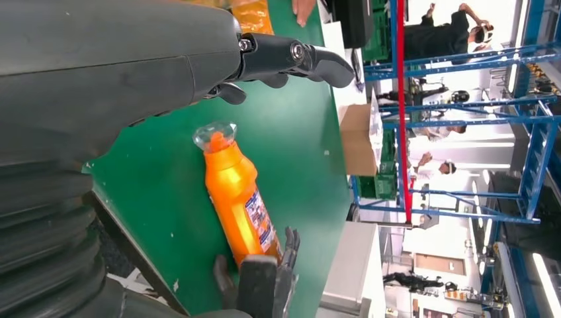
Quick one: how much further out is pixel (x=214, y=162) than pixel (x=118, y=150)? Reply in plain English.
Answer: Just about 7.6 cm.
